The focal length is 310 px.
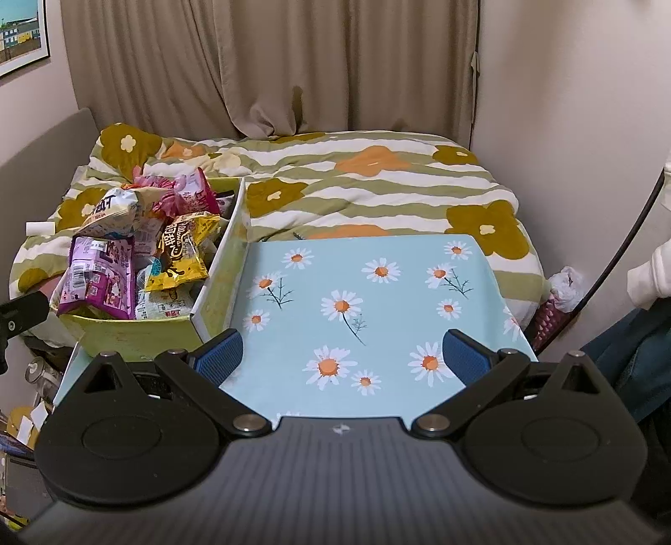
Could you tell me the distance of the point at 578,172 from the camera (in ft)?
2.438

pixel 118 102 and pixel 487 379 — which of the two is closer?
pixel 487 379

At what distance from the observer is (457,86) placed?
4.382 feet

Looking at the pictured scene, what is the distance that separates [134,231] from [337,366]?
0.345 m

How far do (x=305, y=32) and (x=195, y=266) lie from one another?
4.286 ft

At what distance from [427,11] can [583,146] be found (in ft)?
3.161

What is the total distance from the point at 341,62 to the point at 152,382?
1.539 metres

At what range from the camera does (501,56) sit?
101.1cm

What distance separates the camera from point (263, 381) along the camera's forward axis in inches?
14.51

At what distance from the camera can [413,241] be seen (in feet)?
1.852

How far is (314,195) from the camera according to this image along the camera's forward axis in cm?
98.6

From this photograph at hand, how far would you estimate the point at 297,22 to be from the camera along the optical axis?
1.076 metres

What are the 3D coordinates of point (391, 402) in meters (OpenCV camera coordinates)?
(0.063, 0.171, 0.345)

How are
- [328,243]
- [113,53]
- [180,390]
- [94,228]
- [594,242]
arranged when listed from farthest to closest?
[113,53]
[594,242]
[328,243]
[94,228]
[180,390]

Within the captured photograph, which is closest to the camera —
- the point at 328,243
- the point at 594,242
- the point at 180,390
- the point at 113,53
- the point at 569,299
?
the point at 180,390

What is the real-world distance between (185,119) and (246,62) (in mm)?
490

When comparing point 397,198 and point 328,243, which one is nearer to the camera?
point 328,243

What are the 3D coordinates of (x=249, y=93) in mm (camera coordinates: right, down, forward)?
(-429, -798, 1300)

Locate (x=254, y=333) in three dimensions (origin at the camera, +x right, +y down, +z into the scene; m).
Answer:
(-0.120, 0.104, 0.422)

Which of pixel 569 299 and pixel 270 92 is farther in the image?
pixel 270 92

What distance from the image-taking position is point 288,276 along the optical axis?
504mm

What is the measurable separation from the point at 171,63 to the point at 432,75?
4.284 ft

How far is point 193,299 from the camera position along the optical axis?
1.123 feet
